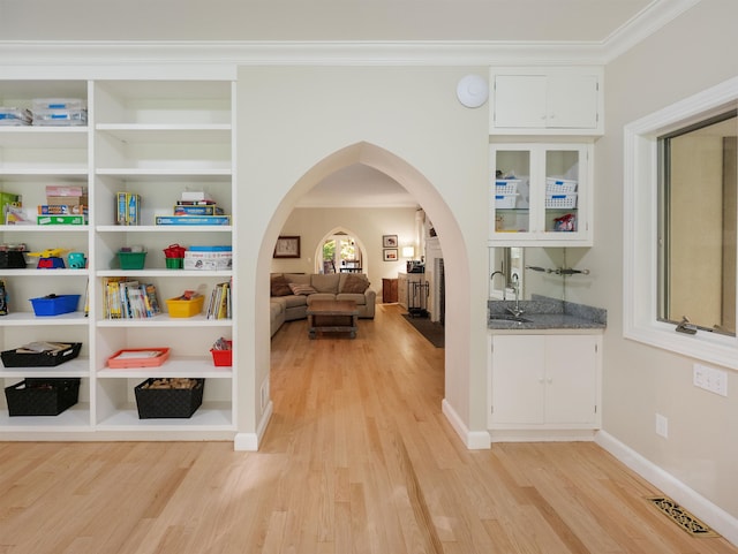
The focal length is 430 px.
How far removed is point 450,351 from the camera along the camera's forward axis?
3.53m

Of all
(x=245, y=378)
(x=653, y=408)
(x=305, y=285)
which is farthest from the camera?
(x=305, y=285)

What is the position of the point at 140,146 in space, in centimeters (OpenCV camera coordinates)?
(-174, -99, 326)

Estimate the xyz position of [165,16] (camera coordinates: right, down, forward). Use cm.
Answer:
(-116, -149, 245)

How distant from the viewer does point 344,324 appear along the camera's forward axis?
7344mm

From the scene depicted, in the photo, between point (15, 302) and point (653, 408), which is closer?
point (653, 408)

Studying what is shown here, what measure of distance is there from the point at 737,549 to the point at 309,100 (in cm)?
330

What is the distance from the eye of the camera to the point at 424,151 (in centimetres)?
290

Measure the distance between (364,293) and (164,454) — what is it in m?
6.30

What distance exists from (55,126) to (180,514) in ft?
8.74

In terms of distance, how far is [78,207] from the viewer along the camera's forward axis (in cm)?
304

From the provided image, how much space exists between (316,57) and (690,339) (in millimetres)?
2744

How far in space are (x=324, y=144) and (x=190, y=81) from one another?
0.99 meters

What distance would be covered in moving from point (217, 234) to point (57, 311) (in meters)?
1.22

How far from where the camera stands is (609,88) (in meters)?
2.84

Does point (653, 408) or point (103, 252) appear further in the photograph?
point (103, 252)

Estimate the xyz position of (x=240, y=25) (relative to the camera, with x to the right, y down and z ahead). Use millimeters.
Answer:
(-766, -1498, 2557)

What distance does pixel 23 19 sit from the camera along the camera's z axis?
247cm

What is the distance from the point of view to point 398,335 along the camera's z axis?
7281 millimetres

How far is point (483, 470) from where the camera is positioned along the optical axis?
264cm

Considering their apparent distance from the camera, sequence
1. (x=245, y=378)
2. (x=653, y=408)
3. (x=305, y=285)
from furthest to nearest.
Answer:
(x=305, y=285) → (x=245, y=378) → (x=653, y=408)

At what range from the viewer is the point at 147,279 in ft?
10.8
